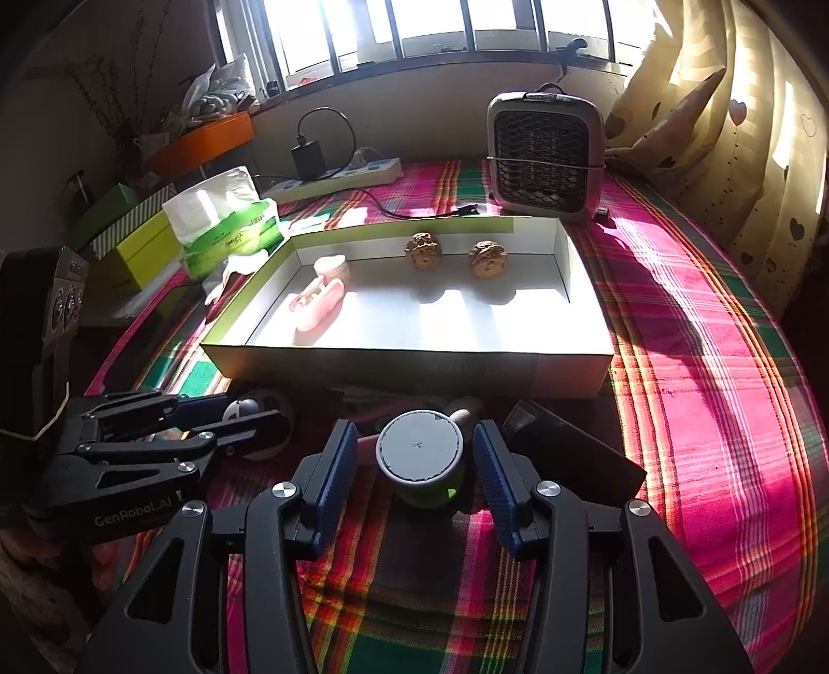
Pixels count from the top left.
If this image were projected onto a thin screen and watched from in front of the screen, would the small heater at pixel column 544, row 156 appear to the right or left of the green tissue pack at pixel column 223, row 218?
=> right
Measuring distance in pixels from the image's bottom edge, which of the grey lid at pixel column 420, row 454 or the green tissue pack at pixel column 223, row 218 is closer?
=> the grey lid
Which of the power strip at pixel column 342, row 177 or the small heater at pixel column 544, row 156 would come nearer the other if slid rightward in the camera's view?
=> the power strip
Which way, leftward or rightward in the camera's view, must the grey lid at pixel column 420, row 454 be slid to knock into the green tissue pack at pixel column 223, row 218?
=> leftward
